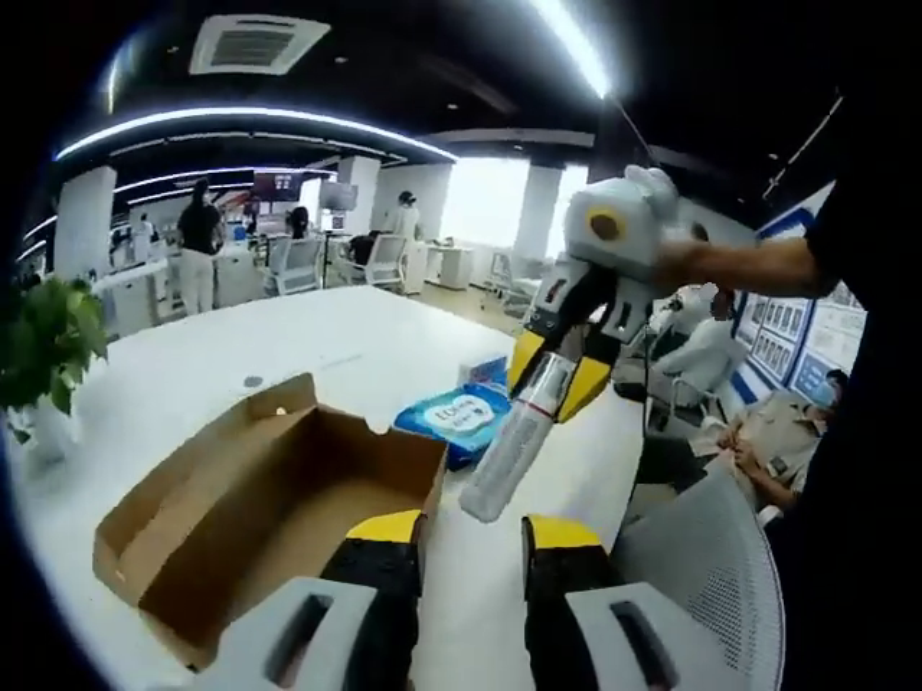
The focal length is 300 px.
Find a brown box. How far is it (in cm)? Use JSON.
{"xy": [248, 510], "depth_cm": 19.3}
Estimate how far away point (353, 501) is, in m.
0.29
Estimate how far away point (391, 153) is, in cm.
416.3
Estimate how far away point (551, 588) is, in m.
0.06
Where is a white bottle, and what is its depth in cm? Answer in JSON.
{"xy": [516, 445], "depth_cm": 18.5}
